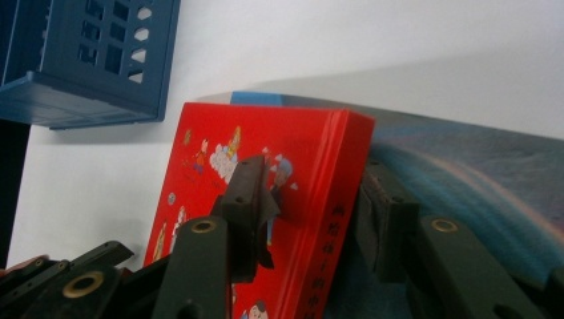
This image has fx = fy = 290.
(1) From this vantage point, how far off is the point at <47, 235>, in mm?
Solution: 361 mm
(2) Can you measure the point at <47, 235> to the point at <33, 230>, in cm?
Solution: 5 cm
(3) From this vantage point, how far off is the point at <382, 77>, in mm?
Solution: 152 mm
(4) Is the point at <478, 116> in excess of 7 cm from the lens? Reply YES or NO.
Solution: YES
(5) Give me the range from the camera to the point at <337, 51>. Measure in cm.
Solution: 17 cm
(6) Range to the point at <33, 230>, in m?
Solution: 0.39 m
